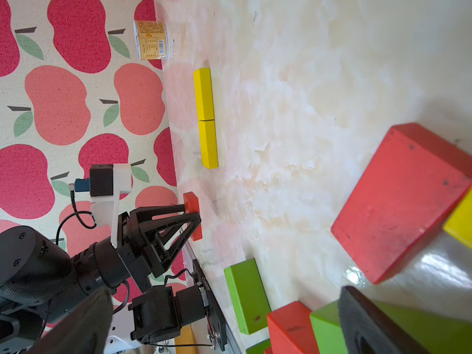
How wide does the green block seen at column 243, row 277 measure, in cm? -> about 3.5cm
Who's closer to the camera, the red block seen at column 419, row 174 or the yellow block seen at column 203, row 74? -> the red block
Depth estimate for the green block seen at column 243, row 277, please. Report lengths in cm. -> about 24.9cm
